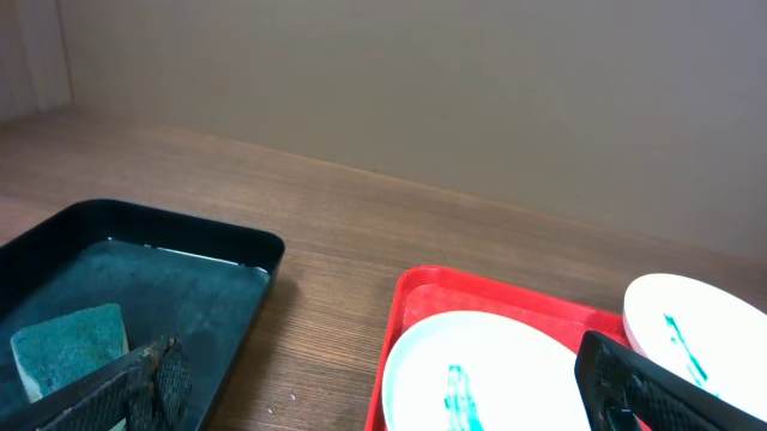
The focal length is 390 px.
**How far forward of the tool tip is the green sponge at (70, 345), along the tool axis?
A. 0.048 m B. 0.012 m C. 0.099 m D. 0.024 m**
C. 0.099 m

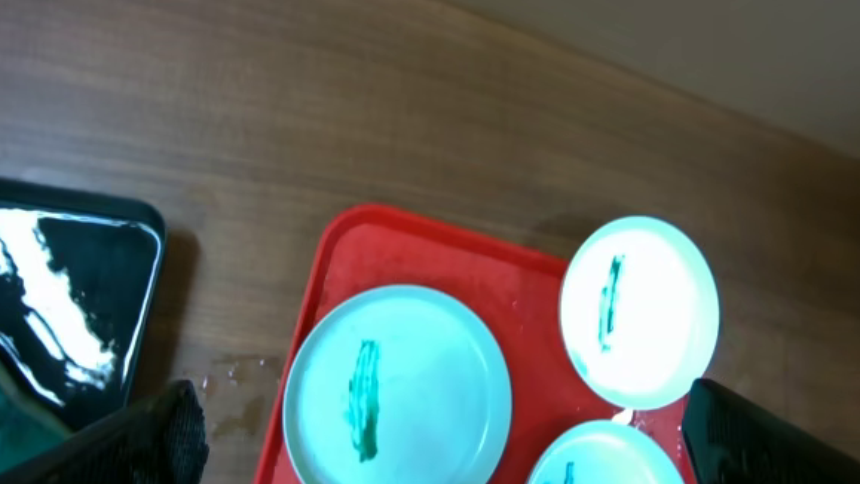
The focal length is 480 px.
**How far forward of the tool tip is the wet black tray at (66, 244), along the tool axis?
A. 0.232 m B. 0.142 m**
A. 0.232 m

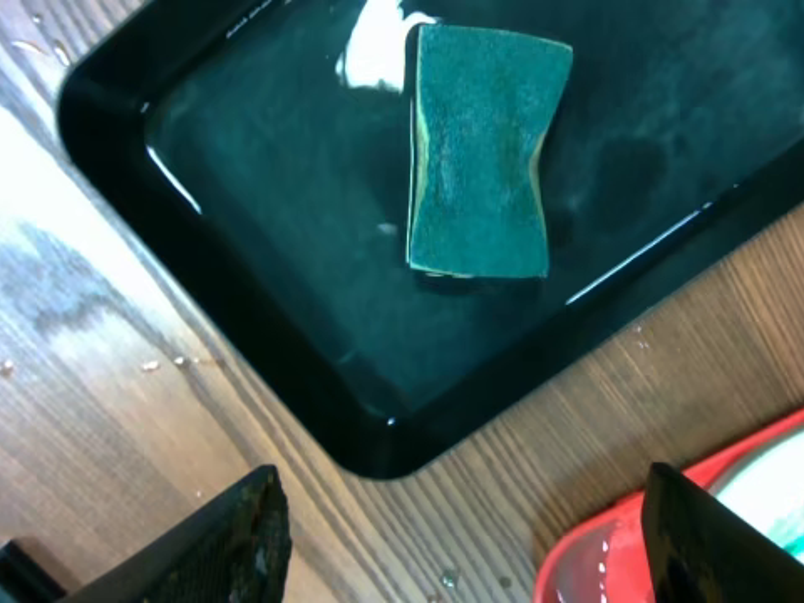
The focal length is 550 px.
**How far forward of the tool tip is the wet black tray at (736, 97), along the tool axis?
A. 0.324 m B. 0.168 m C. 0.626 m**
B. 0.168 m

